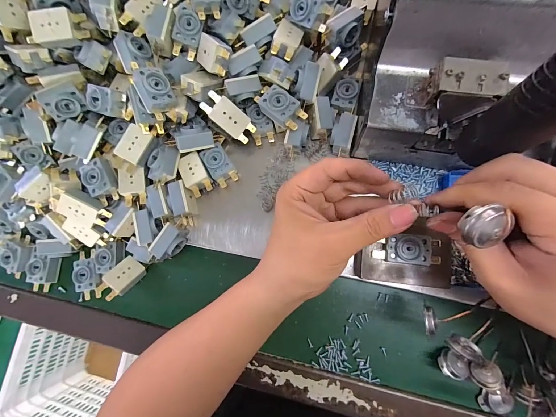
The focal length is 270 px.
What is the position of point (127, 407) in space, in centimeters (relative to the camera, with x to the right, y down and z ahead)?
(-13.4, 17.8, 23.5)

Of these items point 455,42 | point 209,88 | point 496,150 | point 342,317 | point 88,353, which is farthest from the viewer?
point 88,353

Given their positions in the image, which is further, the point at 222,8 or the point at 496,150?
the point at 222,8

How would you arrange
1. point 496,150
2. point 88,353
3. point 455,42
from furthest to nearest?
point 88,353
point 455,42
point 496,150

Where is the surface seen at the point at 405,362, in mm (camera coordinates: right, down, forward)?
(134, 161, 275)

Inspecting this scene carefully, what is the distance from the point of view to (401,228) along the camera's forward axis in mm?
174

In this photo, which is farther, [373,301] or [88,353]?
[88,353]

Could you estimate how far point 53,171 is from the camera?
0.283 meters

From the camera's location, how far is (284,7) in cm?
28.2

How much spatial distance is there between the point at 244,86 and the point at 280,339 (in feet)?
0.913

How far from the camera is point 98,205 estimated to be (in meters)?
0.280

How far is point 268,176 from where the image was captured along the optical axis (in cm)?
29.6

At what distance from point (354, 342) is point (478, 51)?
28.1 centimetres

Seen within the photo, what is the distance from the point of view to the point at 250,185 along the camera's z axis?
30.2 centimetres

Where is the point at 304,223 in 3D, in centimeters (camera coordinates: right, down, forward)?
(2.0, 1.1, 19.6)

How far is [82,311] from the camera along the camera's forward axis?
0.327 metres

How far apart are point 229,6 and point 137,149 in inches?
6.76

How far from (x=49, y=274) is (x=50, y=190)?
0.109 m

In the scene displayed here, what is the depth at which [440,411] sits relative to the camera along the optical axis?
0.261 meters

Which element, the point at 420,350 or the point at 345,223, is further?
the point at 420,350

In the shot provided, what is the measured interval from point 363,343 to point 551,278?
0.187 metres

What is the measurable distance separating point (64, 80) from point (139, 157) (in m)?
0.100

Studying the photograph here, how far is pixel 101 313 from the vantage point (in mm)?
326
